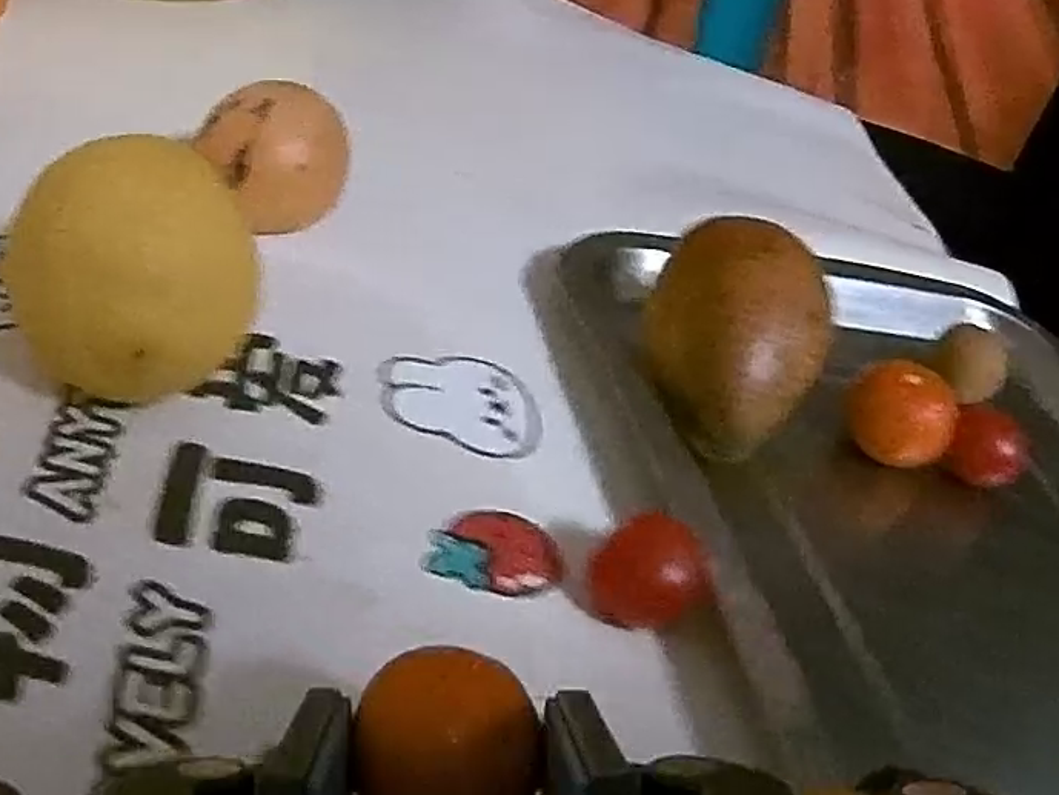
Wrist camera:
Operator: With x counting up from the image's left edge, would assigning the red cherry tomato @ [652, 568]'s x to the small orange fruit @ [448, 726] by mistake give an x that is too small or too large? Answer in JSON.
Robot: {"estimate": "too large"}
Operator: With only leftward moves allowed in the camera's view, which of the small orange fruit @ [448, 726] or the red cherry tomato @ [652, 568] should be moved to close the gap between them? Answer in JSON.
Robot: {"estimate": "the red cherry tomato"}
